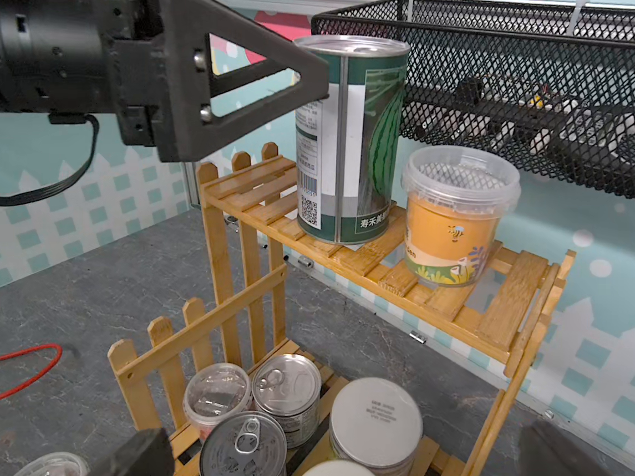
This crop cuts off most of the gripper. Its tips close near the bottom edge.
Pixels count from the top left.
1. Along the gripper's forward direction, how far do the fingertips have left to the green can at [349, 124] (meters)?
~0.175 meters
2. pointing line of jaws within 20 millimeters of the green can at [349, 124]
no
